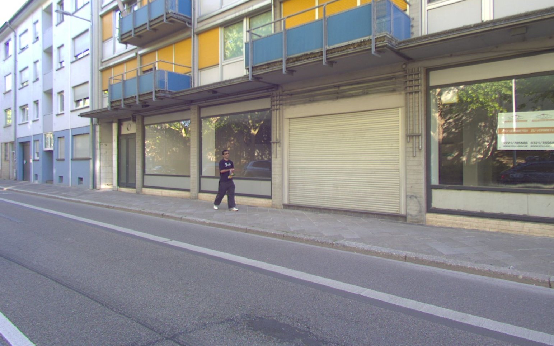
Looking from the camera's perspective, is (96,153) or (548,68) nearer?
(548,68)

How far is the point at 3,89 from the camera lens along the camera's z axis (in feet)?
99.9

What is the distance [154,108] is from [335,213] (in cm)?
913

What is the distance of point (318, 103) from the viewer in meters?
9.68

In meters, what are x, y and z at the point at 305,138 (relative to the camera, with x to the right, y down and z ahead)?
(0.79, -0.93, 9.96)

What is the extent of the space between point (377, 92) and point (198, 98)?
642cm

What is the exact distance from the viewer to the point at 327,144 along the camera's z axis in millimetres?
9573

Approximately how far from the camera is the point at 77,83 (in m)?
19.8

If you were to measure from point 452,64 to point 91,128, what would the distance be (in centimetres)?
1698

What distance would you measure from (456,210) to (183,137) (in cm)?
1292

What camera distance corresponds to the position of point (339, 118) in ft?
30.6

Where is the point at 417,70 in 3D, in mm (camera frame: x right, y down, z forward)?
(3066, -2185, 7838)

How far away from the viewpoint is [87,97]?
19208mm

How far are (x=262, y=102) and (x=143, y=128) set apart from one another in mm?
7100

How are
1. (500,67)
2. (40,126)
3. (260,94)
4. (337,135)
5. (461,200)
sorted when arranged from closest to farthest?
(500,67)
(461,200)
(337,135)
(260,94)
(40,126)

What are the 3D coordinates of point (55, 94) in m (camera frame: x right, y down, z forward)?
(-14.20, -4.86, 22.21)

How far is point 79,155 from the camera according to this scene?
2010 cm

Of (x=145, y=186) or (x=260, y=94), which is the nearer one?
(x=260, y=94)

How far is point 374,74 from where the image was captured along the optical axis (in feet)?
28.0

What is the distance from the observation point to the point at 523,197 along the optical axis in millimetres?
6911

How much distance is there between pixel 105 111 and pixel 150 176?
11.7ft

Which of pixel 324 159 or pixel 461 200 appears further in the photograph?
pixel 324 159

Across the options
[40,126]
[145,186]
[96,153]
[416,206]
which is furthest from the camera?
[40,126]
